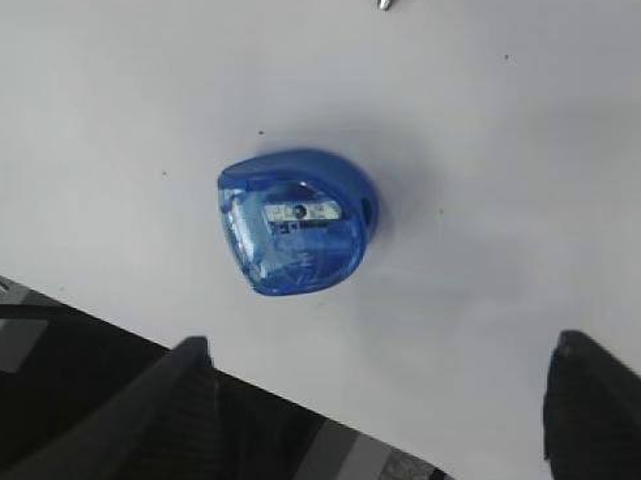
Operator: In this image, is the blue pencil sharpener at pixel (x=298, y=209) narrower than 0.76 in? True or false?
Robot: false
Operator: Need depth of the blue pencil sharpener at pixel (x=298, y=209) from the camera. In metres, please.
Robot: That's 0.162 m.
